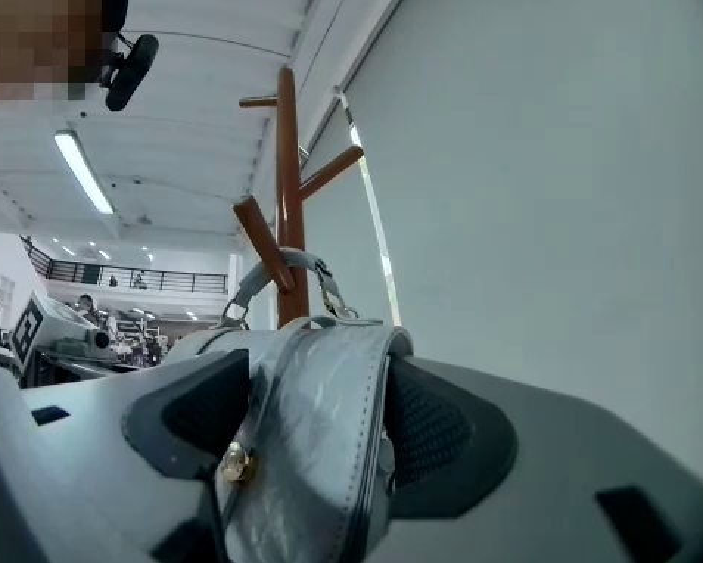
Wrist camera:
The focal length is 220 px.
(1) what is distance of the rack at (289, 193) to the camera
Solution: Around 22.5 cm.
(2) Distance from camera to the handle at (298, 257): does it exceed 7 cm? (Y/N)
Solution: Y
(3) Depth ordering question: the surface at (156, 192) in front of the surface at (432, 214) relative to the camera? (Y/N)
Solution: N
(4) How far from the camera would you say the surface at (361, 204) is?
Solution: 90.2 cm, roughly.
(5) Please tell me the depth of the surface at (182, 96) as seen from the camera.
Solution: The depth is 90.9 cm.
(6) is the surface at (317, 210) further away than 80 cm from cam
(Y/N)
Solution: Y
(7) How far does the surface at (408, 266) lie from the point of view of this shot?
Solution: That's 70.4 cm.
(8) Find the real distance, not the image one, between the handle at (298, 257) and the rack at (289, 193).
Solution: They're about 10.6 cm apart.
